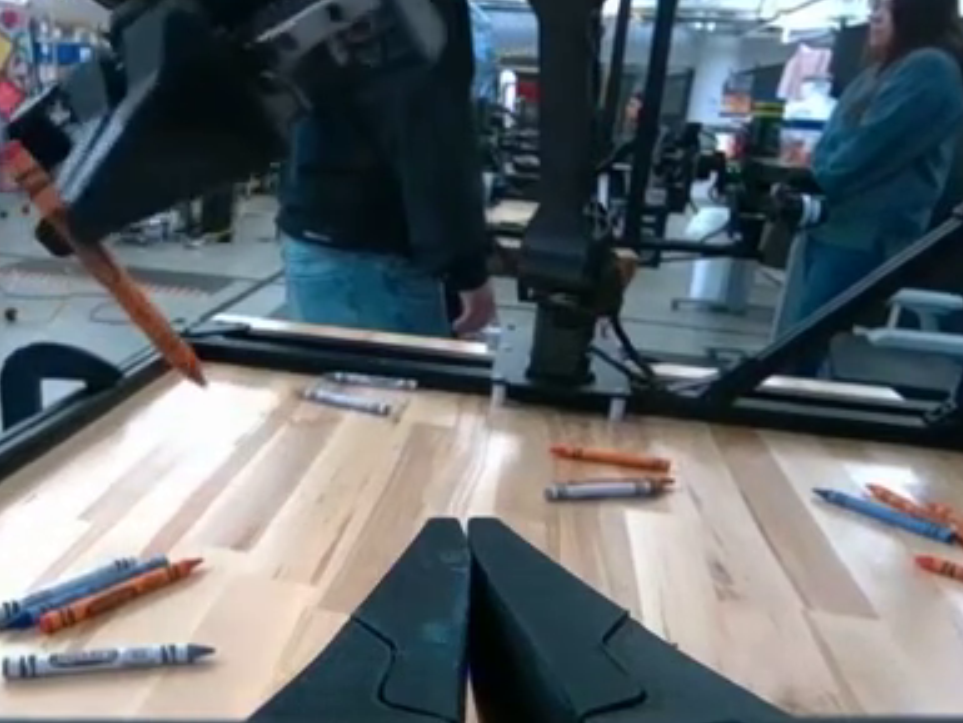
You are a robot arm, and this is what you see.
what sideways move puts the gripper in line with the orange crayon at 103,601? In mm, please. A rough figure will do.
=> left by 160
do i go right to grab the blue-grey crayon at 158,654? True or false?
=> False.
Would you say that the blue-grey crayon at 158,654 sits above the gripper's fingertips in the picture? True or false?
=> False.
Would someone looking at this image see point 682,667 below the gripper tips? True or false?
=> True.
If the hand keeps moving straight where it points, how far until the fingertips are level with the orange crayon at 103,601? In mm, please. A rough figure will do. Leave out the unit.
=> 259
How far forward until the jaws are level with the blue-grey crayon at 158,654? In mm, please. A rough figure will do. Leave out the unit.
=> 218
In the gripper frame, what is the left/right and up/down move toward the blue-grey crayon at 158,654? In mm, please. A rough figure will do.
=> left by 121, down by 175
